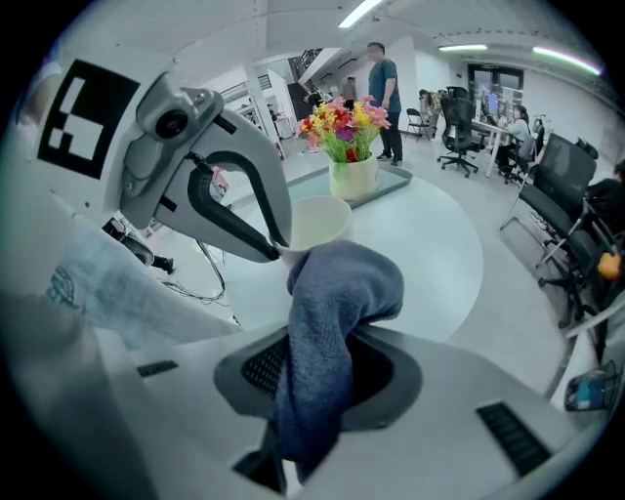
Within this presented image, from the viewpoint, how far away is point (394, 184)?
308 millimetres

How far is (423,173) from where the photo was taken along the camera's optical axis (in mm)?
1525

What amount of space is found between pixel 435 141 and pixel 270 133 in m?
3.749

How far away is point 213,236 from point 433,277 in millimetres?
235

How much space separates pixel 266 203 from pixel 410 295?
17.8cm

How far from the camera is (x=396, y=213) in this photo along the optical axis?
0.244 metres

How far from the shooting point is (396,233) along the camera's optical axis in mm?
215

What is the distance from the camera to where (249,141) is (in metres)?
0.077

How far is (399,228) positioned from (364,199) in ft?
0.316

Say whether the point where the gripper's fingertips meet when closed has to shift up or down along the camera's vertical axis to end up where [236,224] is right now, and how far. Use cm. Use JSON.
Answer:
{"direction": "up", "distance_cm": 7.2}

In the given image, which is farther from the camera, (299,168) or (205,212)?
(299,168)

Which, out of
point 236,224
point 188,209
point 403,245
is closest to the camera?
point 188,209

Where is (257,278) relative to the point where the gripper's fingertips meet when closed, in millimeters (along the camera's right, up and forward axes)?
(-85, 7, 110)

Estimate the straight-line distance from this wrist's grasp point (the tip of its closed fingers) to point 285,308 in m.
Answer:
0.081

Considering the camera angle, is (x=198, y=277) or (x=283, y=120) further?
(x=283, y=120)

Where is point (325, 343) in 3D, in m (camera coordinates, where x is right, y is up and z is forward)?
(0.004, -0.044, 0.062)

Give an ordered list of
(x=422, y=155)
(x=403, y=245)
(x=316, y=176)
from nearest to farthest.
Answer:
1. (x=403, y=245)
2. (x=316, y=176)
3. (x=422, y=155)

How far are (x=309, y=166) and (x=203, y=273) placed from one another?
2306 millimetres

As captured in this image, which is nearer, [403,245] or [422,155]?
[403,245]

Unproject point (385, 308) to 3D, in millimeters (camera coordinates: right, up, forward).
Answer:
(47, -40, 91)

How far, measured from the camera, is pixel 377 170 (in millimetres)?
272

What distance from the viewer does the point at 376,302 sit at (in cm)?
8.6

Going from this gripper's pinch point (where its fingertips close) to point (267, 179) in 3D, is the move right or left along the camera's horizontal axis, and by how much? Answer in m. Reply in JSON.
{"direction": "left", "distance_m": 0.027}

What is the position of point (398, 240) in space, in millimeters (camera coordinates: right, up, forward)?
(124, 13, 206)

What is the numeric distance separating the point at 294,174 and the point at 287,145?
74.26 inches

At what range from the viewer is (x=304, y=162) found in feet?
8.626

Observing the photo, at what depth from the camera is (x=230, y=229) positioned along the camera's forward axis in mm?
101
